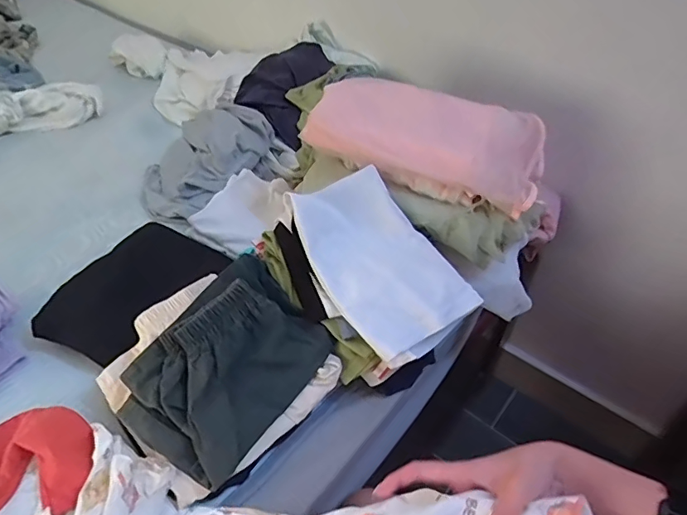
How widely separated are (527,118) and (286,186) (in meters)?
0.40

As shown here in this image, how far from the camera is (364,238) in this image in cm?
62.6

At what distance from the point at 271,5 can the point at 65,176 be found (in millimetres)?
631

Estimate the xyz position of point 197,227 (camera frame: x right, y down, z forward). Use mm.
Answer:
(-230, -48, 780)

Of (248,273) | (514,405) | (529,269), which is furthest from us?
(514,405)

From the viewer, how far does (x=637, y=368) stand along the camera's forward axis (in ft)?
3.64

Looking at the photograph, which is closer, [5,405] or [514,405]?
[5,405]

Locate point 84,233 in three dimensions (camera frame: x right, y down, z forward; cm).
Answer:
(-41.8, -3.9, 79.8)

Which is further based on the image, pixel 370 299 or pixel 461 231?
pixel 461 231

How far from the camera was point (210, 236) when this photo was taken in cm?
77.5

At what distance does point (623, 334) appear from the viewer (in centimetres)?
106.7

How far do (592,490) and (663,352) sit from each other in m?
0.82

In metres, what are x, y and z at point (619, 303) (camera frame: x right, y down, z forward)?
(0.569, 0.095, 1.017)

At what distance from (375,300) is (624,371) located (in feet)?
2.78

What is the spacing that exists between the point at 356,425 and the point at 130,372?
265 millimetres

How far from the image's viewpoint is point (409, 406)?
0.78 m

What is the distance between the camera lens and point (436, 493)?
0.41 m

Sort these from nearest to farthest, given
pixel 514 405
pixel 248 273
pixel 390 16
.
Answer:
pixel 248 273, pixel 390 16, pixel 514 405

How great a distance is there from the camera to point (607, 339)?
1.08 meters

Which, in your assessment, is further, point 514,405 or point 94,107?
point 514,405

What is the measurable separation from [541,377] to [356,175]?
82.2 cm

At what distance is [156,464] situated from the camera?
1.553 ft

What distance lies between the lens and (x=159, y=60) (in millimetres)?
1218
